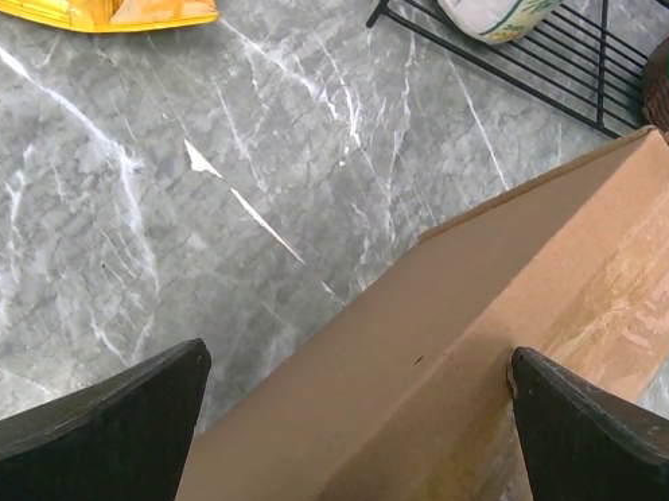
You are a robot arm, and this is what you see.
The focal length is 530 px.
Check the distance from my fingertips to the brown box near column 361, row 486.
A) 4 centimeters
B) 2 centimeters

A

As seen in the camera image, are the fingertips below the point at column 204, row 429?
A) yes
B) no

B

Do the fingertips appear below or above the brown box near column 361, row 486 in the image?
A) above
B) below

A

